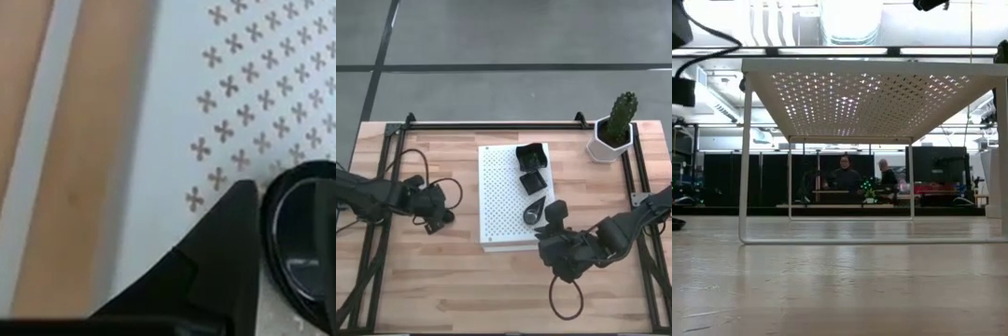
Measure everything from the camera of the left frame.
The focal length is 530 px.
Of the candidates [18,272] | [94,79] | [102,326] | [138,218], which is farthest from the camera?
[94,79]

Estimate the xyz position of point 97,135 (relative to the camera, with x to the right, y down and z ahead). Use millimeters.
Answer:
(-40, -20, 320)

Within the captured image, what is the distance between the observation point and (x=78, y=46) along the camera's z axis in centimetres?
32.1

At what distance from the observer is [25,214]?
0.30 meters

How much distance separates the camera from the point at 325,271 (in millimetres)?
97

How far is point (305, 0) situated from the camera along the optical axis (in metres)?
0.20

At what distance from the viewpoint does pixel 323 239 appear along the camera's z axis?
0.319ft

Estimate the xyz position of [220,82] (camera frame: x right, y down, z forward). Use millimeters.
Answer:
(18, -28, 176)

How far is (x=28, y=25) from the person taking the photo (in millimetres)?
309

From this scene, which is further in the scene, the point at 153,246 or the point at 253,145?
the point at 253,145

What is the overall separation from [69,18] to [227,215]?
0.26m

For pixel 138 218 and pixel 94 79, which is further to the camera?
pixel 94 79

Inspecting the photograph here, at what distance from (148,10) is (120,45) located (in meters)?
0.17

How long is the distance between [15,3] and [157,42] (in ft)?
0.56

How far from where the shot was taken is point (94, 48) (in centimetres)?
32.6

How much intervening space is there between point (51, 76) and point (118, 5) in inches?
2.60

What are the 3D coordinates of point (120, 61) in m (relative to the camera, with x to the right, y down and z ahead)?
(-0.029, -0.066, 0.333)

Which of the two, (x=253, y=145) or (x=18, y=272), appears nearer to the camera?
(x=253, y=145)

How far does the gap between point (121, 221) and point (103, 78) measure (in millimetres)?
188

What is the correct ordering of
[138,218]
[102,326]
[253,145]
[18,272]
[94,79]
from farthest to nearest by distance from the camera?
[94,79], [18,272], [253,145], [138,218], [102,326]

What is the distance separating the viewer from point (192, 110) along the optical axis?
0.555 ft

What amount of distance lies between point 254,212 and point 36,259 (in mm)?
226

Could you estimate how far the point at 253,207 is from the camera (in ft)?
0.30
